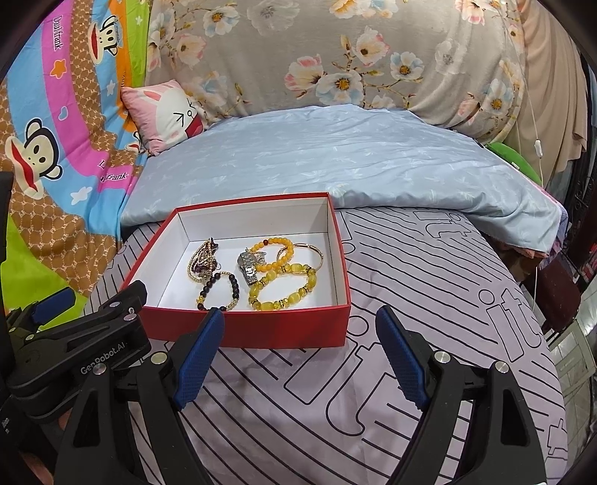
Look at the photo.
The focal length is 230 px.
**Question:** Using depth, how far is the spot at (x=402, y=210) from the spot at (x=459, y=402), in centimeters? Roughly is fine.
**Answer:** 36 cm

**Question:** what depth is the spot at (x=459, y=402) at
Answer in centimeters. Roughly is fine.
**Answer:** 5 cm

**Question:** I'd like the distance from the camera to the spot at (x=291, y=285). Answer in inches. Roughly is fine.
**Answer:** 11 in

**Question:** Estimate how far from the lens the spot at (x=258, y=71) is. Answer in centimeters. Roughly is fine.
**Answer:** 80 cm

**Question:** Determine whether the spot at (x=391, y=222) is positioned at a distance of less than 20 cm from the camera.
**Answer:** No

